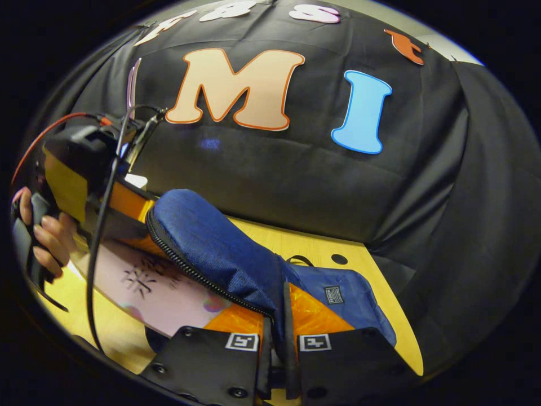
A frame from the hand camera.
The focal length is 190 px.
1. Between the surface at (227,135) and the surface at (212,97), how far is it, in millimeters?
approx. 145 millimeters
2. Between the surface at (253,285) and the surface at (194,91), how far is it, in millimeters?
approx. 576 millimeters
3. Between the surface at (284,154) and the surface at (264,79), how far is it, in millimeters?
approx. 262 millimeters
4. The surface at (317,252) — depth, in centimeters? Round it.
approx. 50 centimeters
